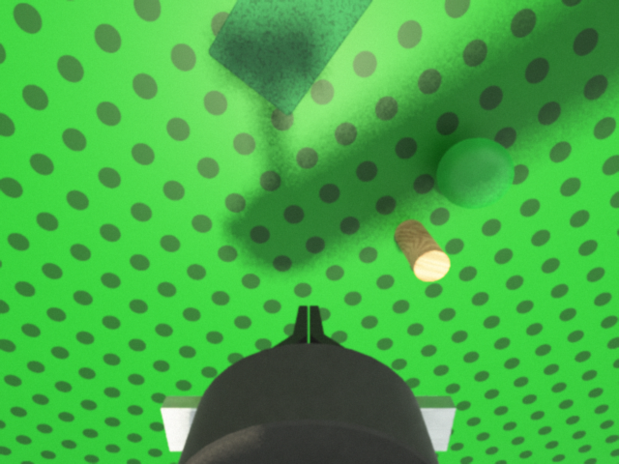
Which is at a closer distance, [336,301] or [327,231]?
[327,231]

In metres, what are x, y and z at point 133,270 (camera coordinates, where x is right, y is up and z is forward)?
(-0.173, -0.038, 0.345)

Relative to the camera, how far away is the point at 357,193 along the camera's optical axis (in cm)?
31.9

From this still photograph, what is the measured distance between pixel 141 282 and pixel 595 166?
44.2cm

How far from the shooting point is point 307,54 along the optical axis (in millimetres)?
234

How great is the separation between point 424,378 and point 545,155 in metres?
0.28

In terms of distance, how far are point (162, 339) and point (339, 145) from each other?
0.926ft

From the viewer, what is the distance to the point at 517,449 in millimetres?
501

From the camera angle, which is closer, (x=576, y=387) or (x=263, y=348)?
(x=263, y=348)

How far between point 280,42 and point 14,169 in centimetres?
25.0

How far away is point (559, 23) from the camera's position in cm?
26.5

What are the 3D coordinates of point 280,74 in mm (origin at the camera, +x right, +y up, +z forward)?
(-20, 107, 238)

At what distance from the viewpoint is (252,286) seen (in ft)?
1.18

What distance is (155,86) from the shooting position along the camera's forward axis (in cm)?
27.3

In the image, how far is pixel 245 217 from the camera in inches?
12.79

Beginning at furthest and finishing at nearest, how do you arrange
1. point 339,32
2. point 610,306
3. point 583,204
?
point 610,306 > point 583,204 > point 339,32

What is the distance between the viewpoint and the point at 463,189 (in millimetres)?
267
